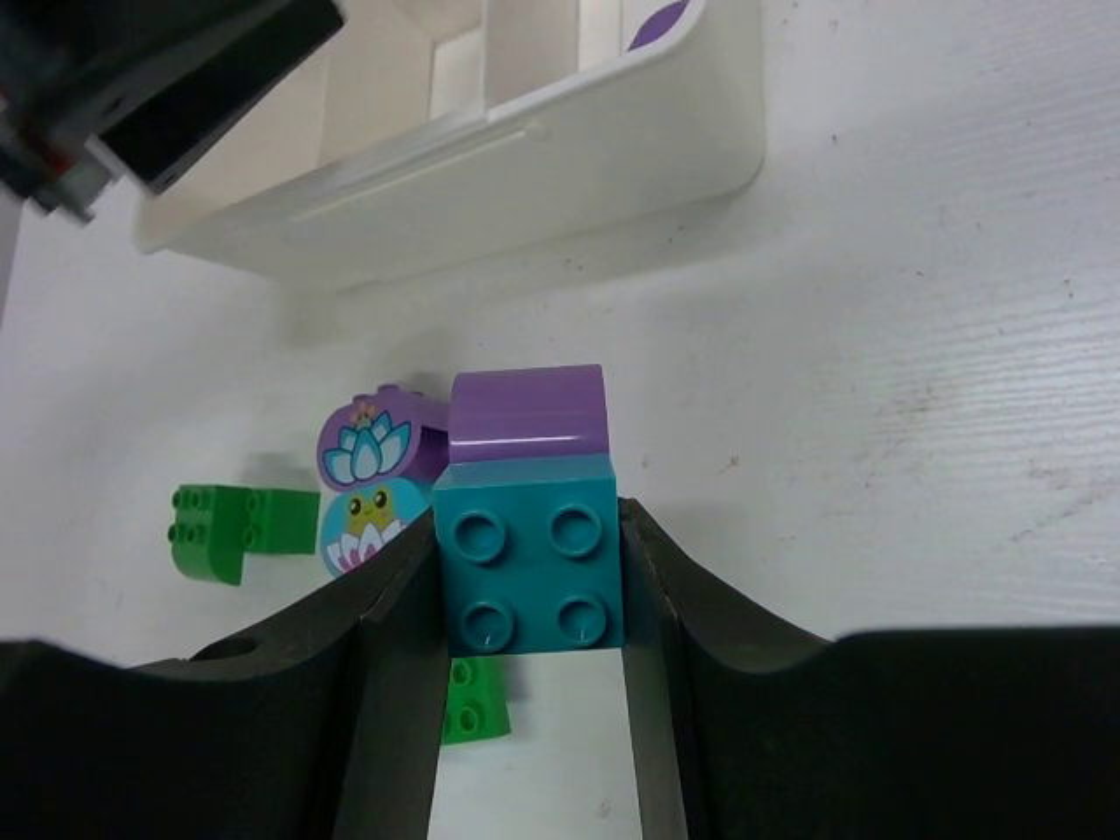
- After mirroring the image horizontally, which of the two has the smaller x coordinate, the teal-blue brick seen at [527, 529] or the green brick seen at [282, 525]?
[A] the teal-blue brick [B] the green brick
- A
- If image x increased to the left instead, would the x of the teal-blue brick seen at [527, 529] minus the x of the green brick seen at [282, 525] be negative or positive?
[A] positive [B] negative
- B
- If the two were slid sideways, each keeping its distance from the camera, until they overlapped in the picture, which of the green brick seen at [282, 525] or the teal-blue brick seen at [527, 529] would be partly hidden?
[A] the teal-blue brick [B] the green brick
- B
